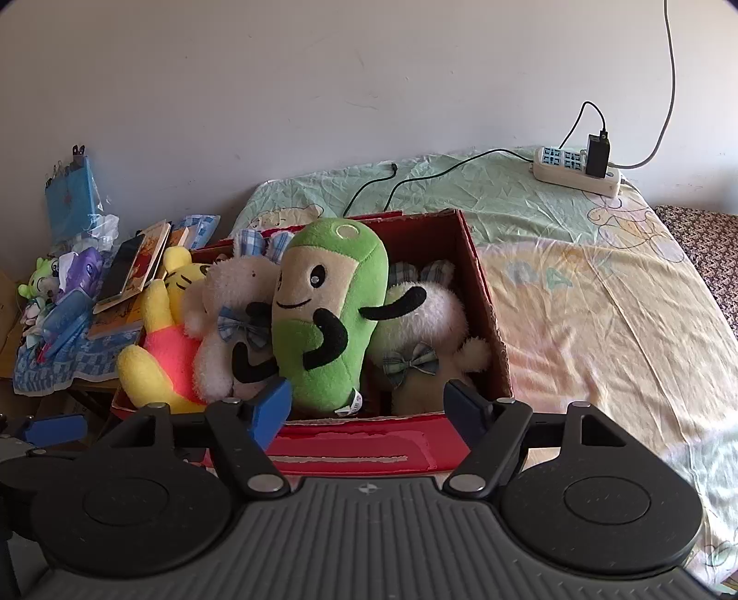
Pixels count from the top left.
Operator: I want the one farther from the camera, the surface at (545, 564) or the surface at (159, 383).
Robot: The surface at (159, 383)
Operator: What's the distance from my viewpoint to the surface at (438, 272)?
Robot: Around 29.6 cm
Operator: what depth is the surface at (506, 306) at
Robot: Around 37.0 cm
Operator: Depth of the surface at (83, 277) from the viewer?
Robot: Around 56.5 cm
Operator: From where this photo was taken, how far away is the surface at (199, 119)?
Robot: Around 57.8 cm
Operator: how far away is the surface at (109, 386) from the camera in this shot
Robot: Around 40.8 cm
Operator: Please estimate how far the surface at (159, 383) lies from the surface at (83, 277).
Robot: Around 61.6 cm
